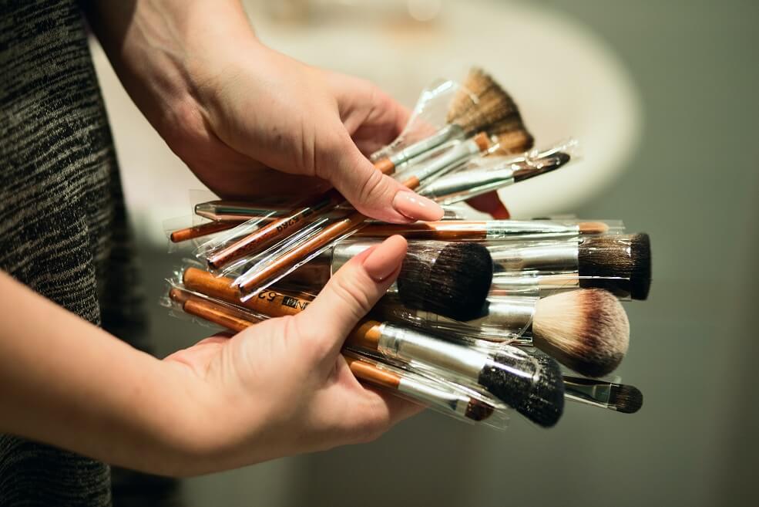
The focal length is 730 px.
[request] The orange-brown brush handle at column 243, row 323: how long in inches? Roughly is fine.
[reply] 5 inches.
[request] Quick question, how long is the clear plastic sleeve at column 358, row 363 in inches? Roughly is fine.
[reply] 7 inches.
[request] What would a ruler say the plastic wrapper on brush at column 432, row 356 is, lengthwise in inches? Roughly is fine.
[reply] 7 inches.
